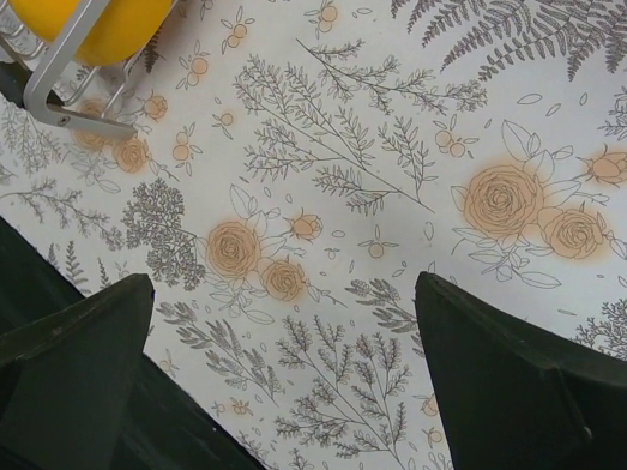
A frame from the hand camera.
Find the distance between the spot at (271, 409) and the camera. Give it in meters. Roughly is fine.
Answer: roughly 0.32 meters
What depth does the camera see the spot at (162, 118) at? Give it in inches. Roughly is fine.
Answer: roughly 13 inches
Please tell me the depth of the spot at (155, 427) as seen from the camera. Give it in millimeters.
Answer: roughly 348 millimeters
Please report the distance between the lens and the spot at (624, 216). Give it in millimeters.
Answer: roughly 255 millimeters
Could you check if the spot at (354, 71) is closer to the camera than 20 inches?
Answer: yes
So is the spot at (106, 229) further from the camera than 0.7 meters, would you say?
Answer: no
